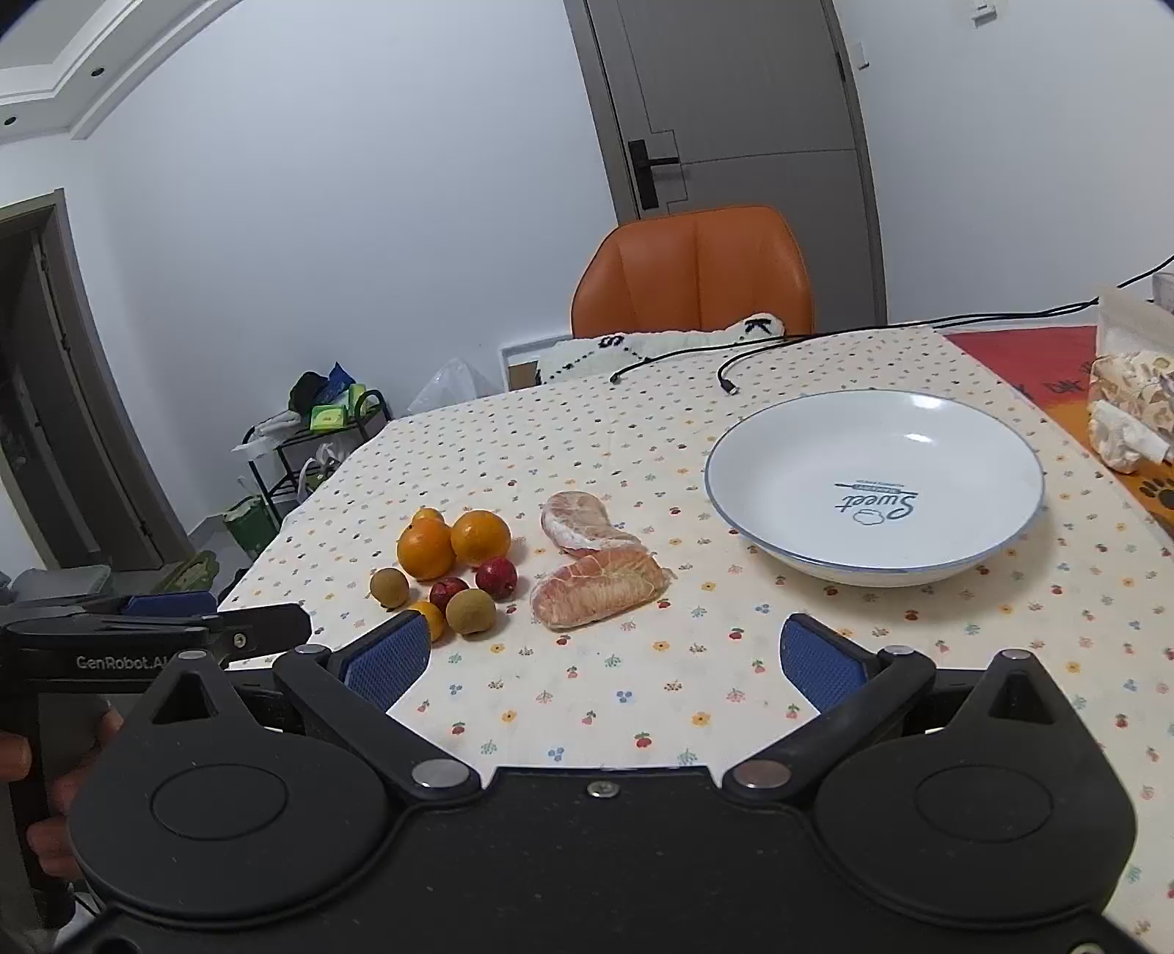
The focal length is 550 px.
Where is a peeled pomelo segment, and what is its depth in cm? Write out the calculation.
Location: (601, 584)
Edges: (532, 610), (657, 563)
Apparent span = √((657 − 532)² + (610 − 563)²) = 134 px
True span ≈ 7.1 cm
Depth = focal length × true span ÷ apparent span = 550 × 7.1 ÷ 134 = 29.1 cm
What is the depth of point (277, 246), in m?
1.683
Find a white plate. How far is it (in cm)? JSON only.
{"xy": [866, 488], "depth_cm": 32.0}
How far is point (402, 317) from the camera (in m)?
1.819
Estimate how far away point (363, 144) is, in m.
1.507
